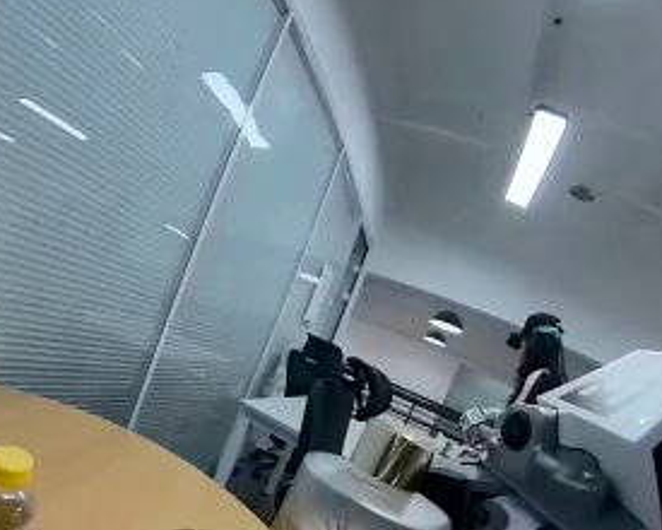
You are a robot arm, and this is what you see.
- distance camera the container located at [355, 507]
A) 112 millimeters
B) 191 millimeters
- A) 112 millimeters
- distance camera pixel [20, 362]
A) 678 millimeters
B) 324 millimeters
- A) 678 millimeters
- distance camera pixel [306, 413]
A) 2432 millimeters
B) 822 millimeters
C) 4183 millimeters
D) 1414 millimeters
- B) 822 millimeters
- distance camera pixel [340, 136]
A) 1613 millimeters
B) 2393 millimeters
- B) 2393 millimeters
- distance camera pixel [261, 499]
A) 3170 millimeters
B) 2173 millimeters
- B) 2173 millimeters
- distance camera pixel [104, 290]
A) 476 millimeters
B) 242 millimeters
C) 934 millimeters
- C) 934 millimeters
